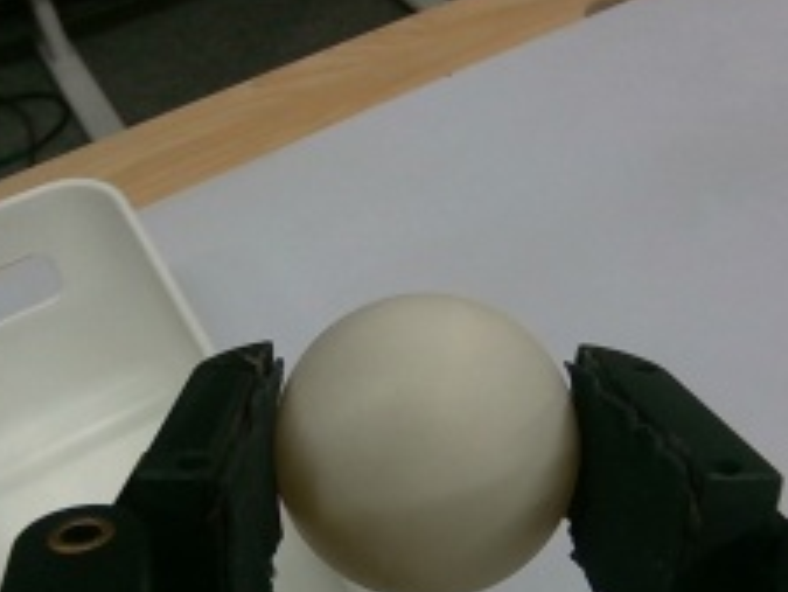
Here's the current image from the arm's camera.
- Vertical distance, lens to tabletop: 249 mm.
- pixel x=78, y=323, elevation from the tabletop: 42 mm.
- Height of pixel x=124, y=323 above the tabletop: 36 mm.
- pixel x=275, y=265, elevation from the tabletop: 0 mm.
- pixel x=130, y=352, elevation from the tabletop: 21 mm.
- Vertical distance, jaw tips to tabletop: 153 mm.
